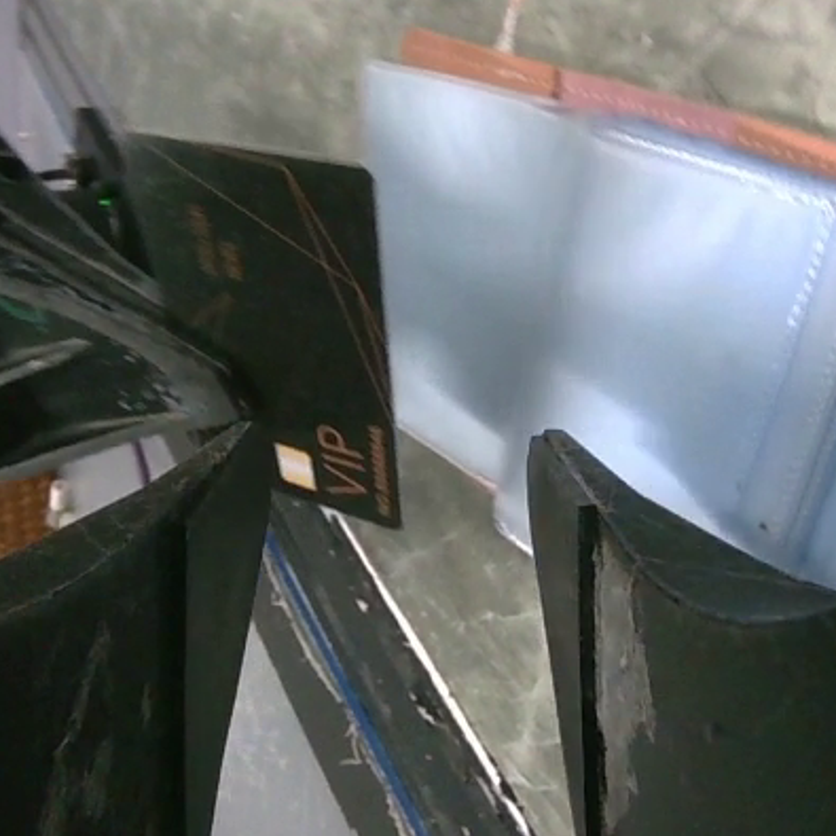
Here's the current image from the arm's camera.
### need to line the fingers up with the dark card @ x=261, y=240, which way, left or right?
Left.

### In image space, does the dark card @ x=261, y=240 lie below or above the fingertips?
Above.

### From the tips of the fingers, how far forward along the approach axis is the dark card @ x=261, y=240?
2.8 cm.

